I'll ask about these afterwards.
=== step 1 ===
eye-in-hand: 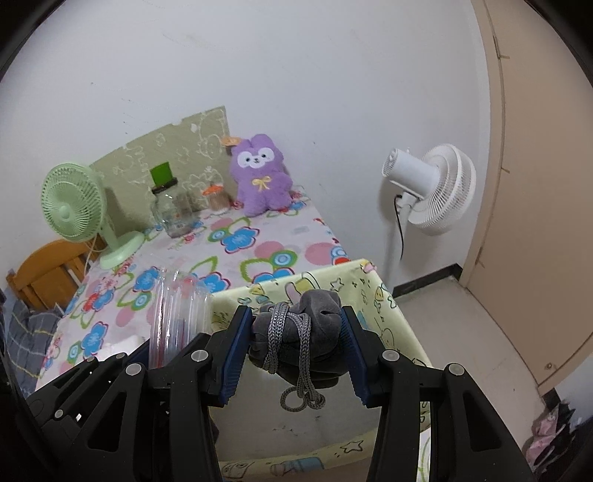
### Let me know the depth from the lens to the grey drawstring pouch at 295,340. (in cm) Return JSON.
{"value_cm": 10.4}

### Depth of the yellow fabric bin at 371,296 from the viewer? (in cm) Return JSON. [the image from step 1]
{"value_cm": 18.5}

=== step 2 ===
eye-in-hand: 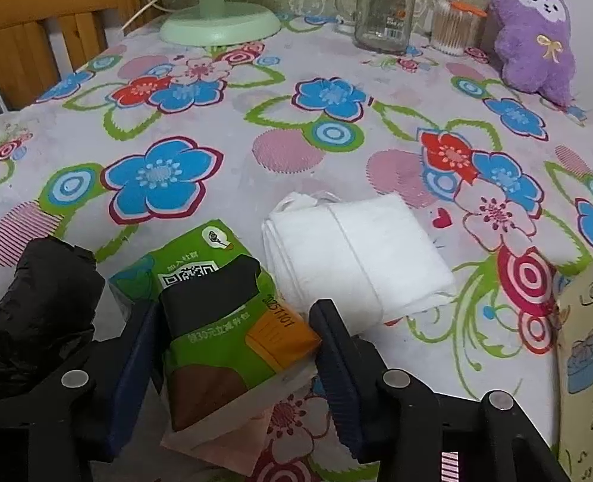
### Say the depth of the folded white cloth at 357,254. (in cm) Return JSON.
{"value_cm": 17.0}

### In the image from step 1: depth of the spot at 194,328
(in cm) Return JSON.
{"value_cm": 13.2}

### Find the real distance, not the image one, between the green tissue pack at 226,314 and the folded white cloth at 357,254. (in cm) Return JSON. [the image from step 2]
{"value_cm": 7.8}

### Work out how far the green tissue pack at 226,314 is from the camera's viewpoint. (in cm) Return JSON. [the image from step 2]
{"value_cm": 11.4}

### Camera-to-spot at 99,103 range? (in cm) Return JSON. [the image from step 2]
{"value_cm": 30.4}

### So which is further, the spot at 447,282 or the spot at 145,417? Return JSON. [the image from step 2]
{"value": "spot at 447,282"}

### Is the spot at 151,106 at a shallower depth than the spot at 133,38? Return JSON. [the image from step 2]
{"value": true}

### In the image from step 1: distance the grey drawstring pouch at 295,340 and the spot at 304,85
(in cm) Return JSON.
{"value_cm": 64.3}

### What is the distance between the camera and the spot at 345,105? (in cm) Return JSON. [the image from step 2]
{"value_cm": 31.5}

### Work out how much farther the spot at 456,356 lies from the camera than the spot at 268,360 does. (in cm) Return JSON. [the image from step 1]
{"value_cm": 68.1}

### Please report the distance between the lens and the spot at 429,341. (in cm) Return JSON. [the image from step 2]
{"value_cm": 17.2}

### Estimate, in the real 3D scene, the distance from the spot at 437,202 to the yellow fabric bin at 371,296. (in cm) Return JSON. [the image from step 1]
{"value_cm": 48.3}

